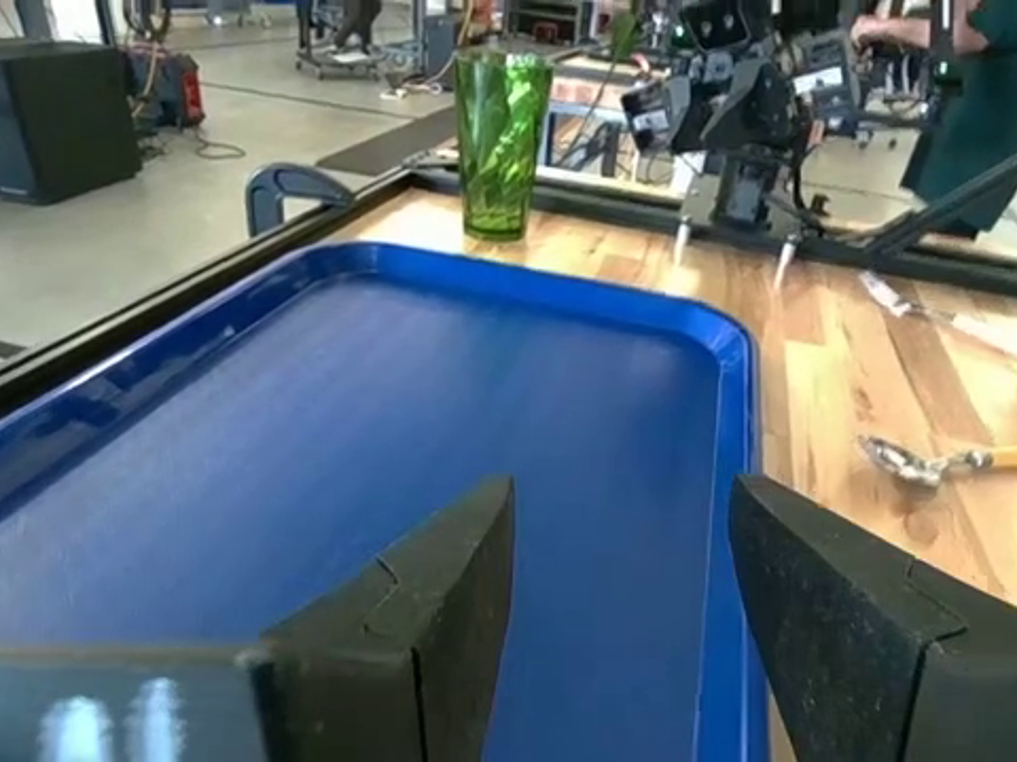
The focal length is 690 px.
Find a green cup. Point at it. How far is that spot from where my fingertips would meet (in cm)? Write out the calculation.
Where the fingertips would meet: at (632, 507), depth ≈ 11.0 cm
Green cup: at (505, 81), depth ≈ 59.7 cm
Forward = object depth - fingertip depth = 59.7 - 11.0 = 48.7 cm
Right of the fingertips ≈ -6.5 cm
Down from the fingertips ≈ -28.6 cm
Distance = sqrt(forward^2 + right^2 + down^2) = sqrt(48.7^2 + (-6.5)^2 + (-28.6)^2) = 56.8 cm
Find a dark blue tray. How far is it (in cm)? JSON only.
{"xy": [193, 487], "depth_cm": 32.6}
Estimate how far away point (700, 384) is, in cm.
46.8
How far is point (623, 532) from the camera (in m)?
0.334
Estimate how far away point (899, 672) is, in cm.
6.2
